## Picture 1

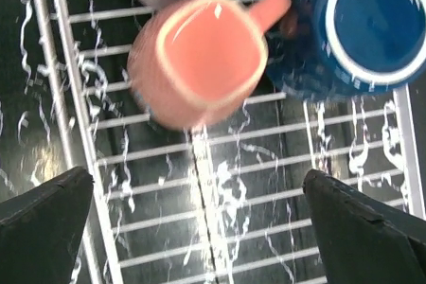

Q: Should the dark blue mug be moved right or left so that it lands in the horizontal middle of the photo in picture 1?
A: left
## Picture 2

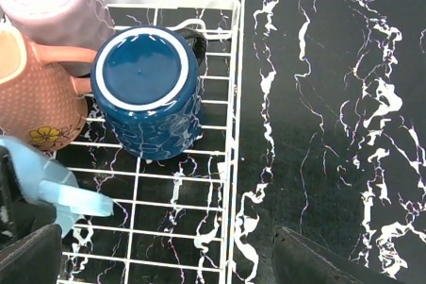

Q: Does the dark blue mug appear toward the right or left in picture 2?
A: left
